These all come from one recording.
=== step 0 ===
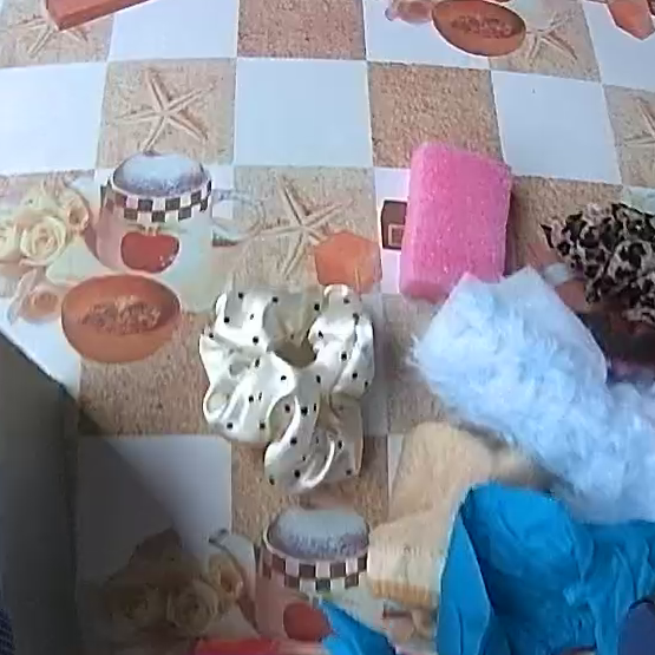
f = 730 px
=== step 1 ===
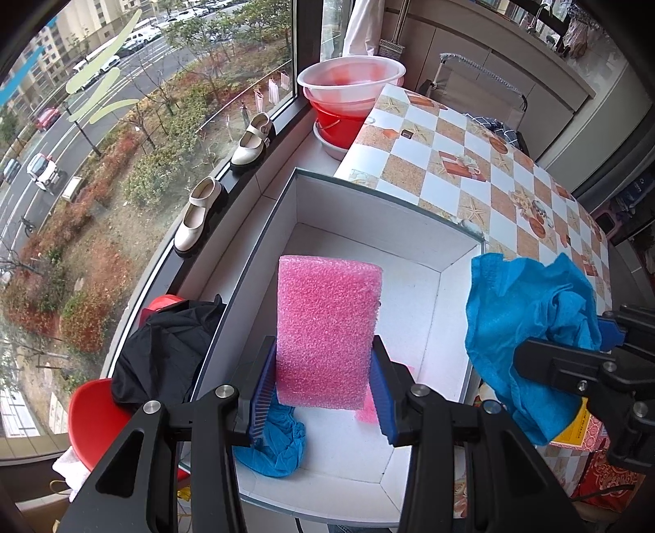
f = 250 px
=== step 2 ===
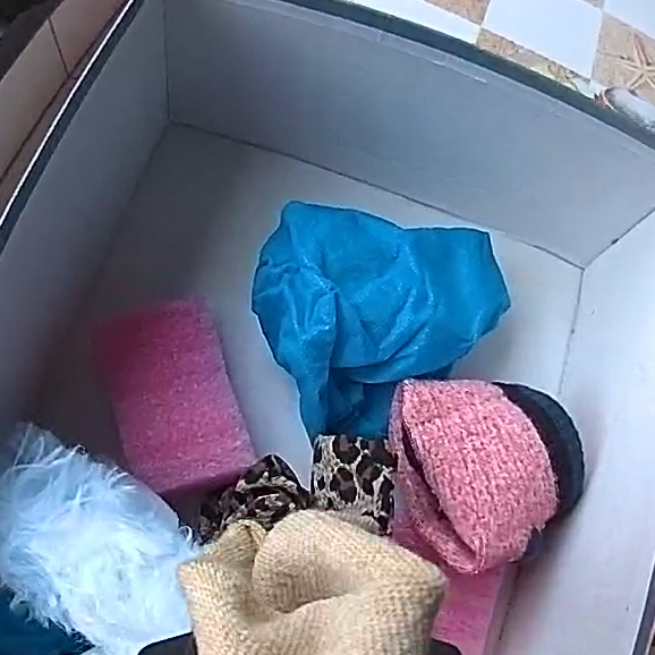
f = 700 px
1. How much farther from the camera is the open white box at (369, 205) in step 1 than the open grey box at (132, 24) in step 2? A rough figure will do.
4 cm
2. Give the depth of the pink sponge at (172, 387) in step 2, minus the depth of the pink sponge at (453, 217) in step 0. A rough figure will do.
-7 cm
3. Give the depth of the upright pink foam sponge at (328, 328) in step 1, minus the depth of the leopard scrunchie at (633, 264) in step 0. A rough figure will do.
-18 cm
